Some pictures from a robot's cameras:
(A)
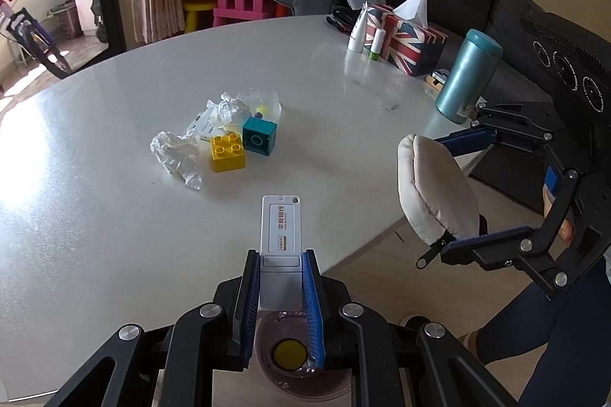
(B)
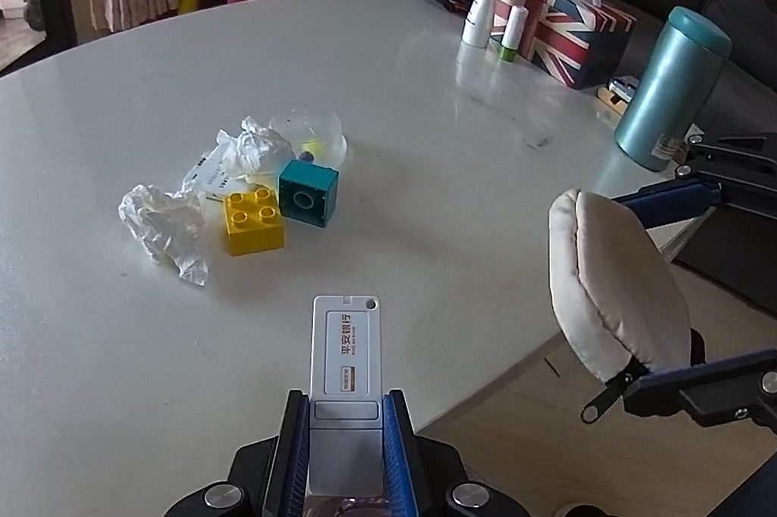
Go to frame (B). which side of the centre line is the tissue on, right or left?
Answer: Left.
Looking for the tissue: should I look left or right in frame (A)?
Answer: Left.
